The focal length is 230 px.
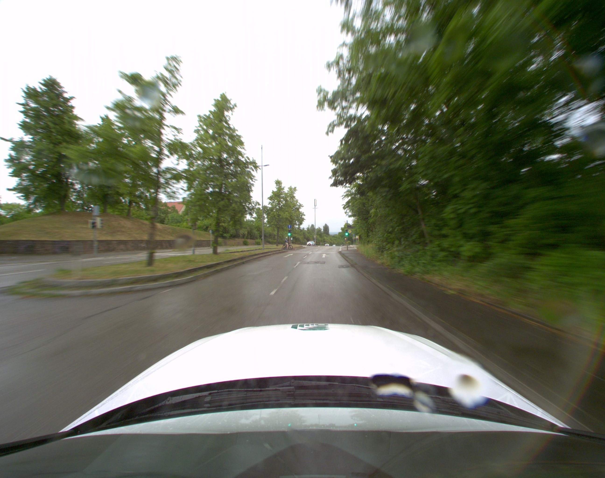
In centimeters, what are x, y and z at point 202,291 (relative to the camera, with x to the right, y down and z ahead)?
(-302, 152, 654)

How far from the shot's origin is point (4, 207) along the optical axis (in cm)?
4762

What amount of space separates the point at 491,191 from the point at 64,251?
28710 mm

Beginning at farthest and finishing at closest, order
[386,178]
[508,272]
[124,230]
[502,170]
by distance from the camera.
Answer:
[124,230] → [386,178] → [502,170] → [508,272]

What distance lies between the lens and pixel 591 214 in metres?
3.89

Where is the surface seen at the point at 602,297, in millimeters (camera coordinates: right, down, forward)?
(3903, 774, 2987)

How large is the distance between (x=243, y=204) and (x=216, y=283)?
8558 mm

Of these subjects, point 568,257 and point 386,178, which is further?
point 386,178

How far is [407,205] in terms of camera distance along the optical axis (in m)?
12.5

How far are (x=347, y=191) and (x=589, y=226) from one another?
64.8 feet

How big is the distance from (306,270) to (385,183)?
5171 millimetres

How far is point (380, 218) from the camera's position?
681 inches

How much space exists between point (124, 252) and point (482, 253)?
2928cm

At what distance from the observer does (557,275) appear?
11.2 feet

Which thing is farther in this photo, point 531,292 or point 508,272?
point 508,272

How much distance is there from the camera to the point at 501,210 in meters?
5.24

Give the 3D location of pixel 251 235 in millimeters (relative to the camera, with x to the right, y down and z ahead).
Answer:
(-15031, -682, 61403)

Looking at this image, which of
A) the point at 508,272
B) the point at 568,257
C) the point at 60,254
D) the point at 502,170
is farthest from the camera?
the point at 60,254

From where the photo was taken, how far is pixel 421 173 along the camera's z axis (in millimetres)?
7052

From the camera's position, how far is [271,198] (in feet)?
119

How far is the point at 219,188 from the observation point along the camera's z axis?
1528 cm

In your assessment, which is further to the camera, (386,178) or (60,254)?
(60,254)

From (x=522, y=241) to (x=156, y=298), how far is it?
8.88 meters
